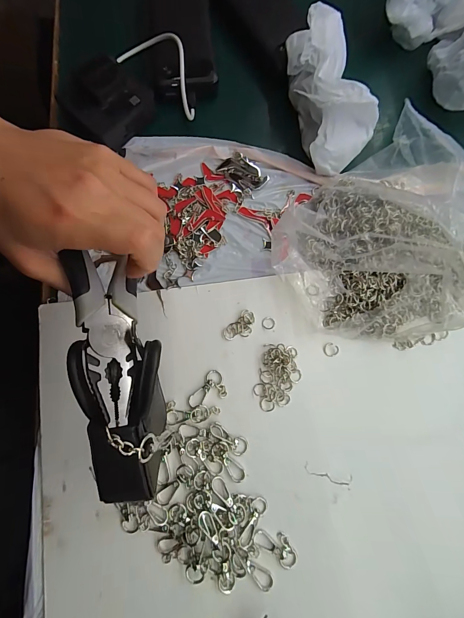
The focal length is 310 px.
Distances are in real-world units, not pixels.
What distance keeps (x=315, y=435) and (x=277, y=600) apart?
13.1 cm

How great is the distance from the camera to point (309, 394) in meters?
0.299

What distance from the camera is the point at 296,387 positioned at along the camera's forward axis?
297mm

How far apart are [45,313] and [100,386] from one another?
0.158 metres

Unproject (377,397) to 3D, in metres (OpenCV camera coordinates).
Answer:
(0.134, 0.082, 0.304)

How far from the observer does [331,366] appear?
0.305m

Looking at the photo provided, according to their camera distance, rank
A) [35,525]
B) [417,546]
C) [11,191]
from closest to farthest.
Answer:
1. [11,191]
2. [35,525]
3. [417,546]

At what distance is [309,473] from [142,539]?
0.501 ft

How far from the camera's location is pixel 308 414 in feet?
0.969

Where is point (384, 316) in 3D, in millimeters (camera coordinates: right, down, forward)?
(139, 5, 297)

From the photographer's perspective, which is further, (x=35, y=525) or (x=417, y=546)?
(x=417, y=546)

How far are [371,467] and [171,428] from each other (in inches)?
7.11

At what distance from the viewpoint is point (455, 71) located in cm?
32.5

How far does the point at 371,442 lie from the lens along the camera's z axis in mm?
294

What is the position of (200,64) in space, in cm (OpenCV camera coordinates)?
(-3.6, -26.5, 31.8)

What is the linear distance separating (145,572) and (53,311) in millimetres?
239

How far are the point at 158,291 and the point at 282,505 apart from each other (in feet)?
0.727

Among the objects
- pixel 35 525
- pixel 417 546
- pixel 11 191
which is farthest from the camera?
pixel 417 546

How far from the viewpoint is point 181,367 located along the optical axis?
0.287 m

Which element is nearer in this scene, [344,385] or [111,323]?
[111,323]

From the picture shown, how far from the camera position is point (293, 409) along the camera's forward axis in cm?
29.4

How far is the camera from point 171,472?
10.64 inches
